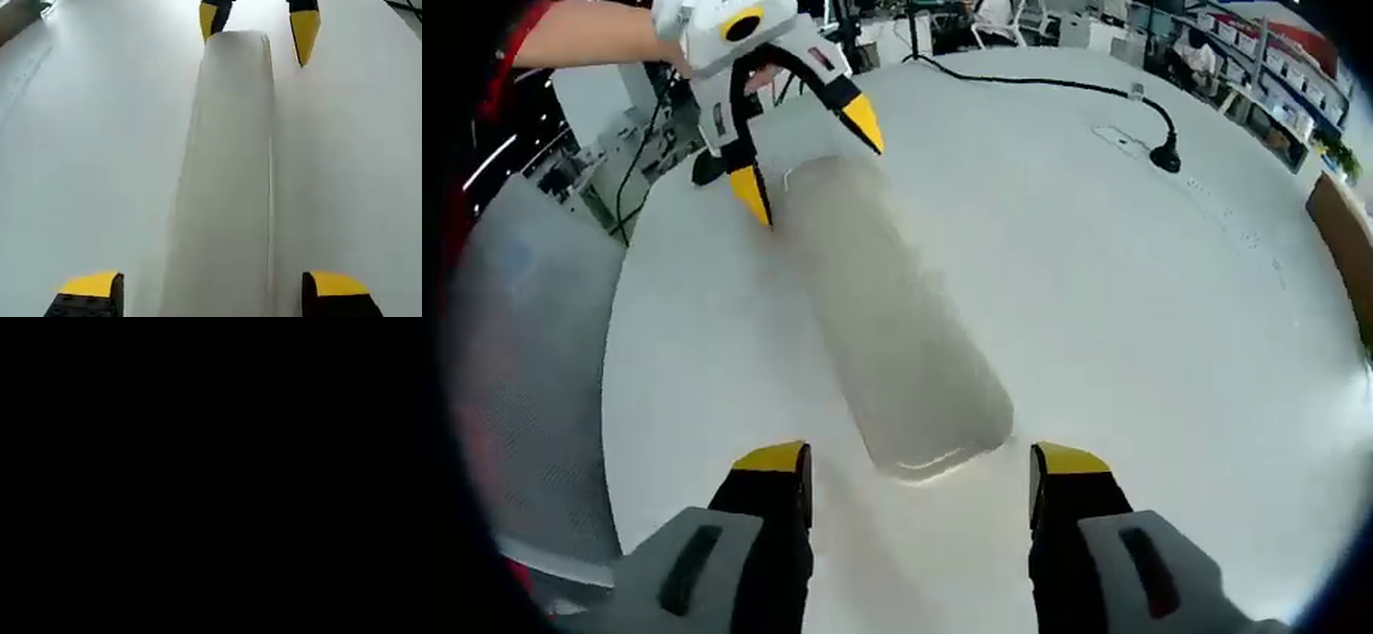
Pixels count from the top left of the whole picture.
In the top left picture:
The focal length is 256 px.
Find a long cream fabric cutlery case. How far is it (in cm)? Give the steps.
Location: (229, 190)
Opposite edges: (177, 188), (274, 197)
Size in the image = sqrt((274 - 177)**2 + (197 - 188)**2) = 97 px
Real size ~ 5.5 cm
Depth = focal length * real size / size in the image = 256 * 5.5 / 97 = 14.5 cm
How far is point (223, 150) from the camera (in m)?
0.148
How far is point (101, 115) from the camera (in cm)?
22.3
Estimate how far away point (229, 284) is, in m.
0.111
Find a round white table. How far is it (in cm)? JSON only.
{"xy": [75, 190], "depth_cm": 18.3}
